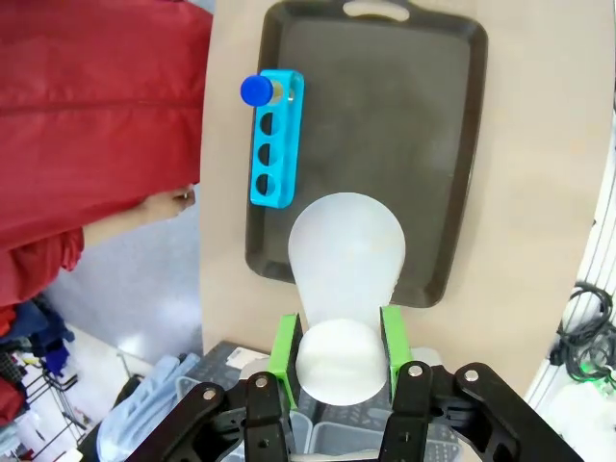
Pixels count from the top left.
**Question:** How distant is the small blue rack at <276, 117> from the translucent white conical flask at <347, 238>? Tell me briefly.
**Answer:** Roughly 25.5 cm in a straight line.

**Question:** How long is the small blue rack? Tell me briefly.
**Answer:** It's 17.1 cm long.

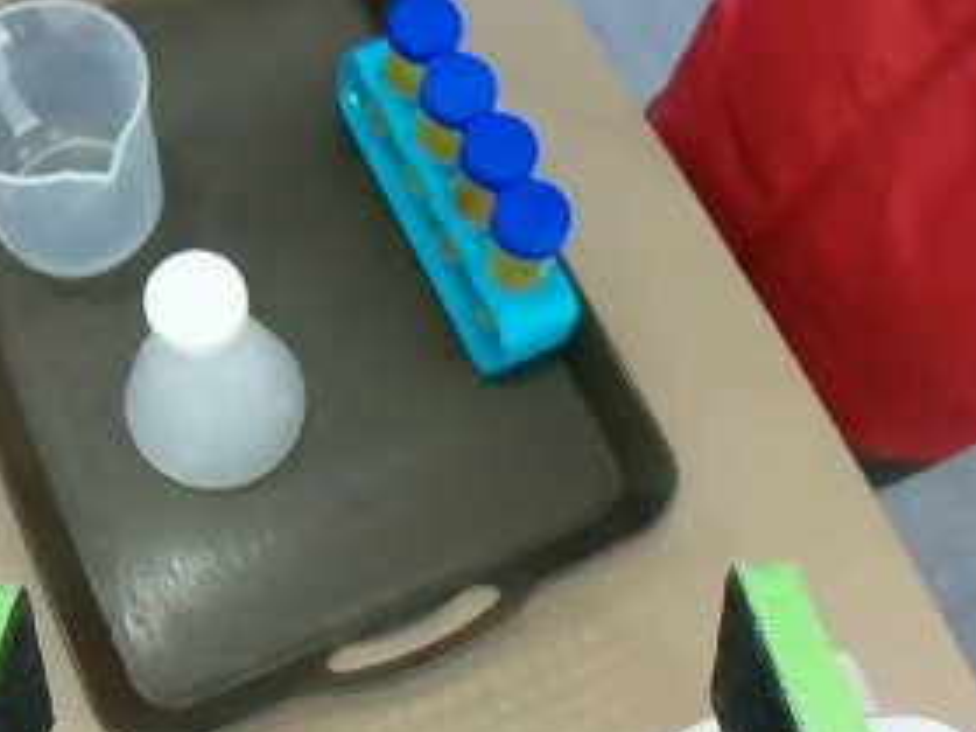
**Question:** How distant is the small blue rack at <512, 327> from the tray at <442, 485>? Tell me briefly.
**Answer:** Roughly 8.4 cm in a straight line.

